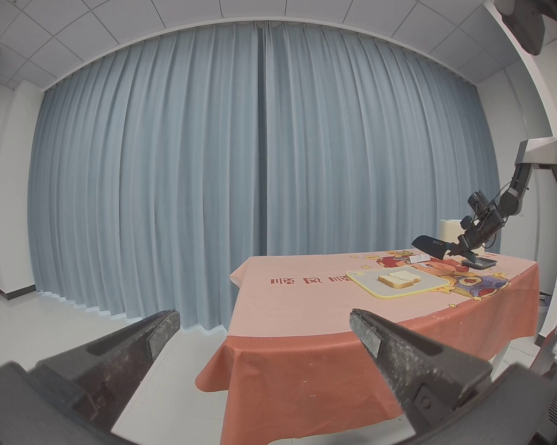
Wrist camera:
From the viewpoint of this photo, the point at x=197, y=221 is 121.6 cm away.
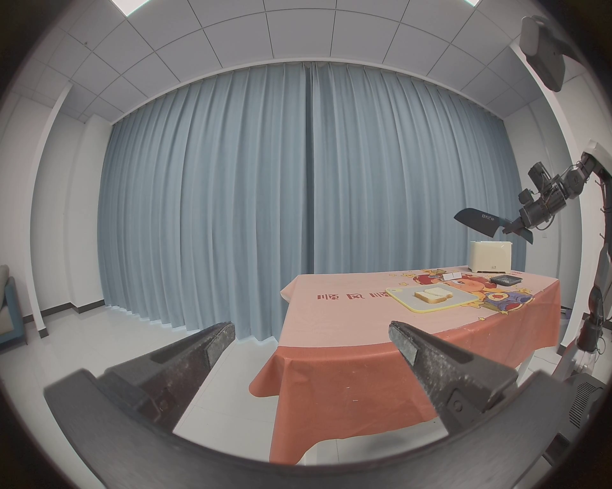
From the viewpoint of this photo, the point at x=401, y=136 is 123.7 cm away.
